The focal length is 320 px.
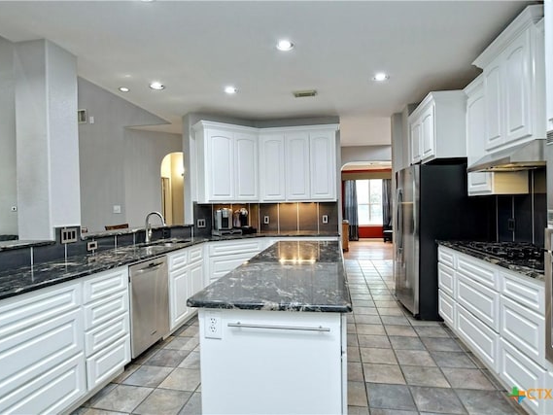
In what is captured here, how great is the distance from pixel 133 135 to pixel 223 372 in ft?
17.0

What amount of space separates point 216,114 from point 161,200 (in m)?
2.34

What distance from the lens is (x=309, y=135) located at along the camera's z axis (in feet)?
15.6

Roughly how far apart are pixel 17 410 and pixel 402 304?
12.1 feet

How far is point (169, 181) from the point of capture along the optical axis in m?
7.58

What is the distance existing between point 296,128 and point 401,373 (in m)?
3.46

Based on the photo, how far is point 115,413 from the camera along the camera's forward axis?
1.99 metres

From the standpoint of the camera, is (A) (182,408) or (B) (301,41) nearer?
(A) (182,408)

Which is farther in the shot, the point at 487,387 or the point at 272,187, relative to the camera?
the point at 272,187

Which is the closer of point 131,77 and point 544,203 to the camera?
point 544,203

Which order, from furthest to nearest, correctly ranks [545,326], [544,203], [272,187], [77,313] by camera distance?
[272,187], [544,203], [77,313], [545,326]

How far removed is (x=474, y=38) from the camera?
2.53m

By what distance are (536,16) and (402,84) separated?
5.14 feet

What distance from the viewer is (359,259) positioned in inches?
292

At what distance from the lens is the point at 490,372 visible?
2331 mm

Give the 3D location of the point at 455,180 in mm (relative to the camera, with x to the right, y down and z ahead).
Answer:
(1870, -284, 3299)

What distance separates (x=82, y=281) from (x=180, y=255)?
51.5 inches

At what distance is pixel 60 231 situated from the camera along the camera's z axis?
99.1 inches

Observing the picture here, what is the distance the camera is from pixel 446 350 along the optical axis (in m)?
2.75

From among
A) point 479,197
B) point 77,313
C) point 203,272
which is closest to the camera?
point 77,313

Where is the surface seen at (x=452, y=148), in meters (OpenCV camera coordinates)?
(1.81, -0.61, 3.25)

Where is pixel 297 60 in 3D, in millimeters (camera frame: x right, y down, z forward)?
(200, -1367, 2961)

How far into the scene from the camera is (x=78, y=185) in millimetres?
2691
